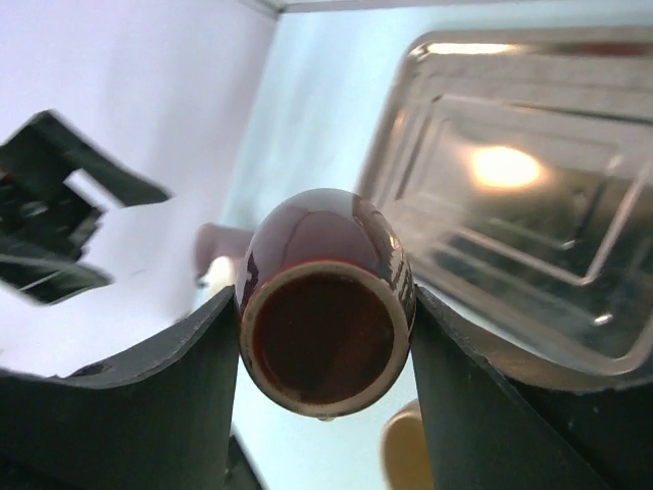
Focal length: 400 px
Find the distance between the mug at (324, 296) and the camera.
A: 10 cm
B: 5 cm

A

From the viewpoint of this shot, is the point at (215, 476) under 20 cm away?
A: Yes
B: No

A

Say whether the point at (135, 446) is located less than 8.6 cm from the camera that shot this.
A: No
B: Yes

B

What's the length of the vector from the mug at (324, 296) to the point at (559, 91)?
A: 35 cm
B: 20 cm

A

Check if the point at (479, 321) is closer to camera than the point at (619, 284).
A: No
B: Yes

A

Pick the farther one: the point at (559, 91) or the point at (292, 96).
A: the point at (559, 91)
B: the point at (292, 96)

B

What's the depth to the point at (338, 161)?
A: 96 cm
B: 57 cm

B

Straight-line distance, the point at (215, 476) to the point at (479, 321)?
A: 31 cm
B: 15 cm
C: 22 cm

A

